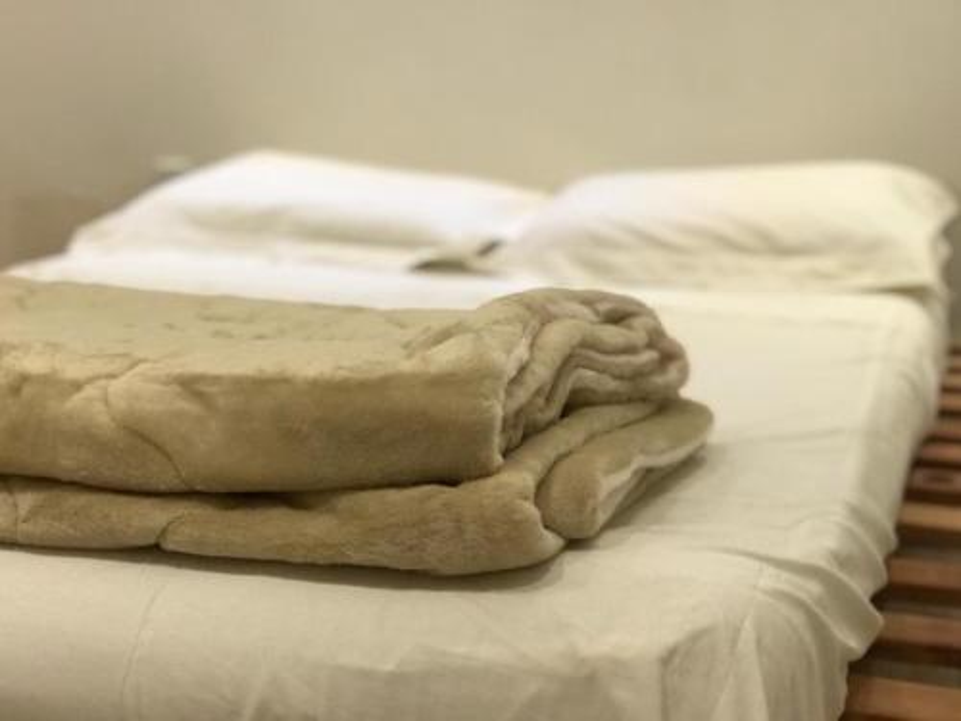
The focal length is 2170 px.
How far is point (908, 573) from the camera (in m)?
2.219
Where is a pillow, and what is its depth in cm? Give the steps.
Position in the image: (318, 210)
Edges: (79, 233), (541, 202)
Span in the image = sqrt((541 - 79)^2 + (233 - 202)^2) = 463 px
Actual span: about 65.0 cm
Distance = focal length * actual span / span in the image = 2170 * 65.0 / 463 = 304.6 cm
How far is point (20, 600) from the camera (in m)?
1.939
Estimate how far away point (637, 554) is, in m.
1.966
